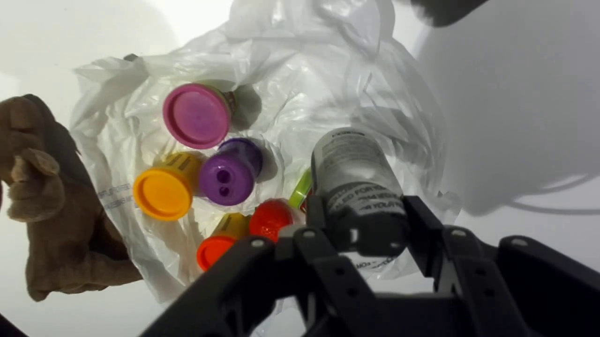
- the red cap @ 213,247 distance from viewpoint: 0.326 m
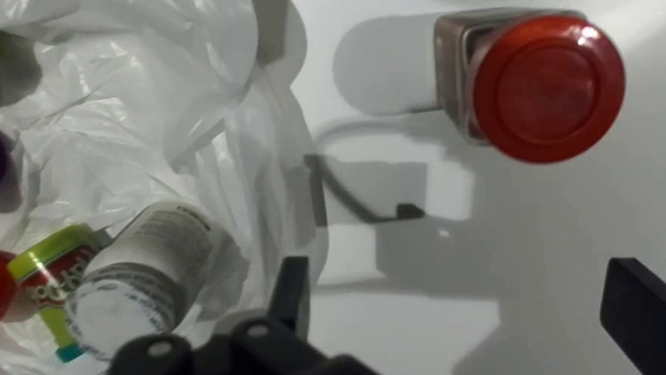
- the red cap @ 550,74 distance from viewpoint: 0.157 m
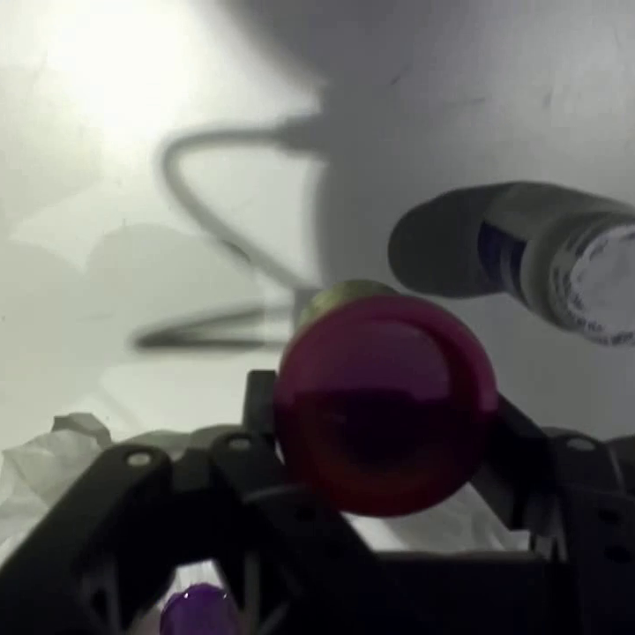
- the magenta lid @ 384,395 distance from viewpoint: 0.152 m
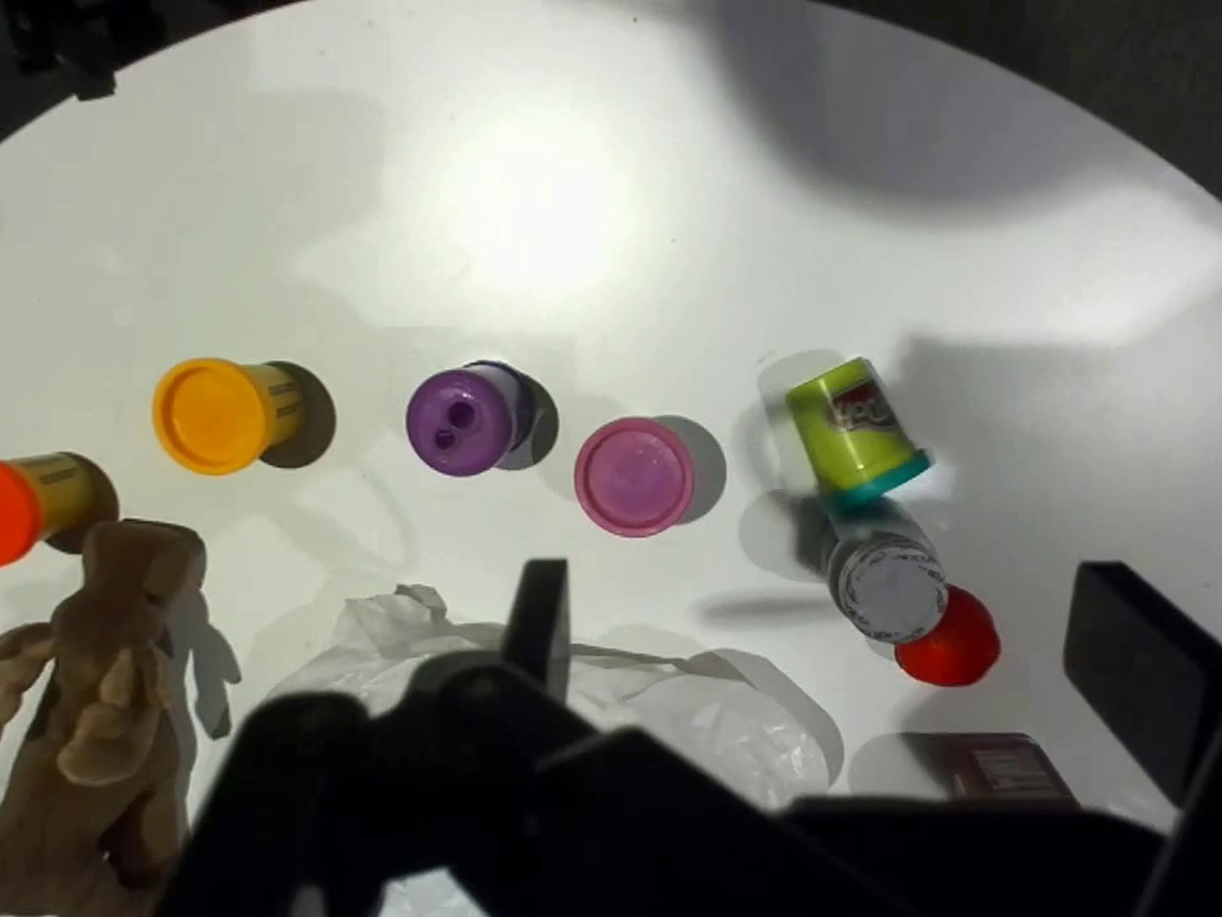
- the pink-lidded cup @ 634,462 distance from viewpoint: 0.387 m
